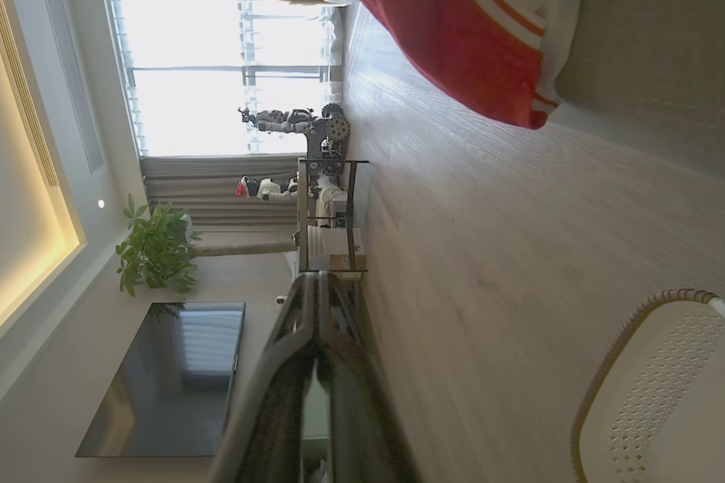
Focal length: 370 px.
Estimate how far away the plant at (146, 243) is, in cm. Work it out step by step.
Real span ≈ 71.1 cm
Endpoints: (115, 247), (187, 240)
Span in pixels = √((187 − 115)² + (247 − 240)²) = 72 px
Depth = focal length × real span / span in pixels = 370 × 71.1 / 72 = 365.4 cm
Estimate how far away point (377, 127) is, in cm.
219.2
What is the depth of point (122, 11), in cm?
350.5
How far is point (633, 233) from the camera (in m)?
0.541
